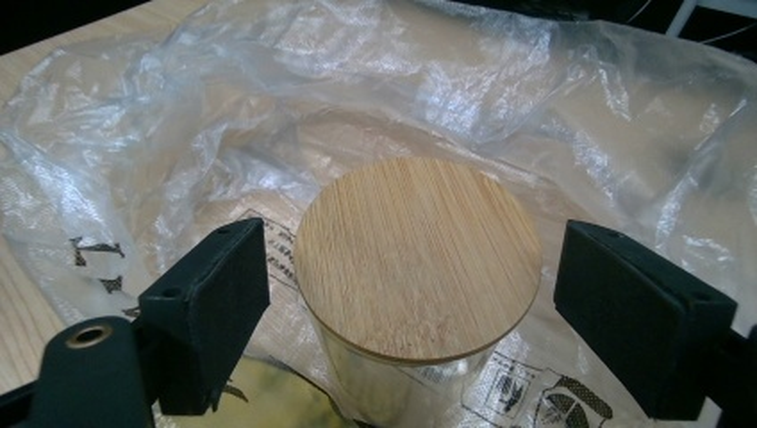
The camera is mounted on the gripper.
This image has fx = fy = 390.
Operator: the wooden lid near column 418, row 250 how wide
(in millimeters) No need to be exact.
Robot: 64 millimeters.
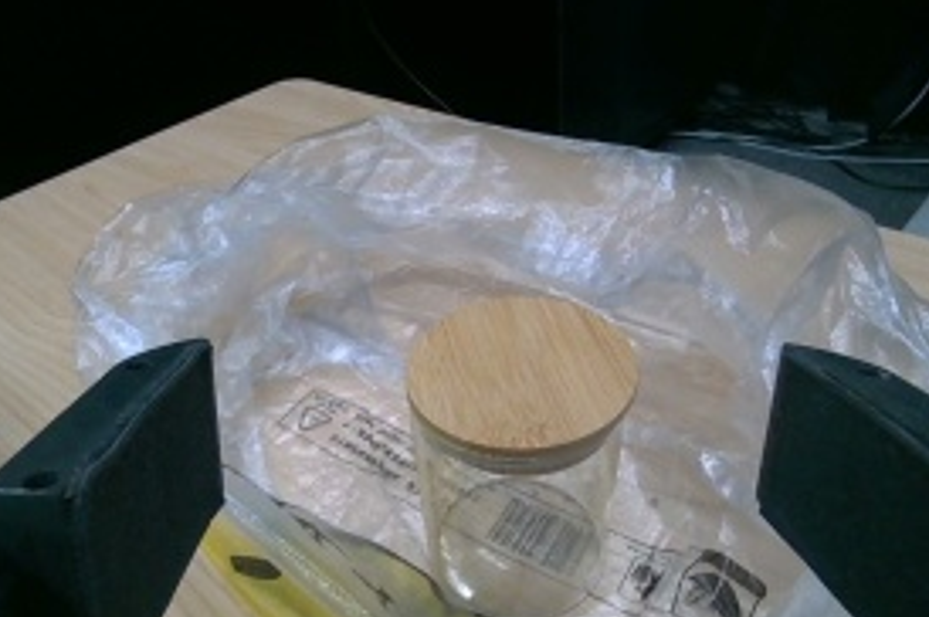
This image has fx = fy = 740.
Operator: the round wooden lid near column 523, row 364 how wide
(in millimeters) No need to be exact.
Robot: 65 millimeters.
